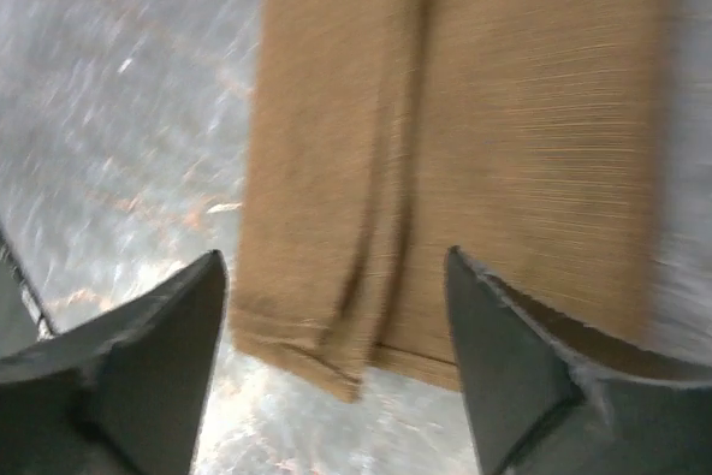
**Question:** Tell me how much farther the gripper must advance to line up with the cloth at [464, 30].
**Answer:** Approximately 0.090m

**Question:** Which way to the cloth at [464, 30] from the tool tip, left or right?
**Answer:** Right

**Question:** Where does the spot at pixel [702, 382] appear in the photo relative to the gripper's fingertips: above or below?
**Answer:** Below

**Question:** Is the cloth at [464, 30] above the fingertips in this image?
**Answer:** Yes

